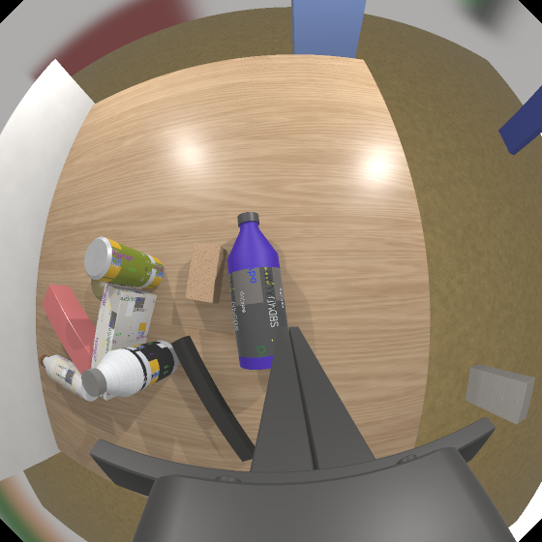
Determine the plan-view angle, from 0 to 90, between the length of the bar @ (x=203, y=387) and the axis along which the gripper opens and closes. 62 degrees
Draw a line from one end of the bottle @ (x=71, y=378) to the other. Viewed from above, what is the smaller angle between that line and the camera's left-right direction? 4 degrees
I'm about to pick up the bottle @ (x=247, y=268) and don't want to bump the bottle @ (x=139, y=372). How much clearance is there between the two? 11 cm
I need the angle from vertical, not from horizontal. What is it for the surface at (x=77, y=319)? 0 degrees
